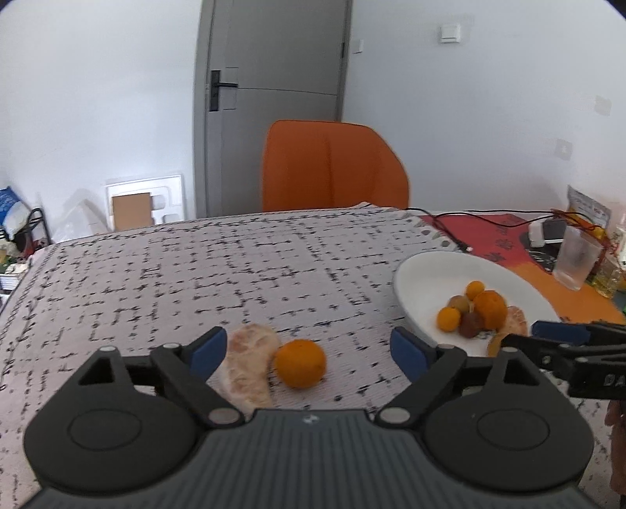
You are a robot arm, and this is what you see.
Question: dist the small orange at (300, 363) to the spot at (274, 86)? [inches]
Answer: Roughly 64.2 in.

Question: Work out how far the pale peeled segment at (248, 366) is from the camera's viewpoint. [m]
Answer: That's 0.204 m.

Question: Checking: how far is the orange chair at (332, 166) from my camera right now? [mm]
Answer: The depth is 813 mm.

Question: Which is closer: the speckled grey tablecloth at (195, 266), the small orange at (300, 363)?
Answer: The small orange sits closer.

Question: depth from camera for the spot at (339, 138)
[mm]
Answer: About 805 mm.

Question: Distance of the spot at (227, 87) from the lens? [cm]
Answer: Looks like 132.8 cm.

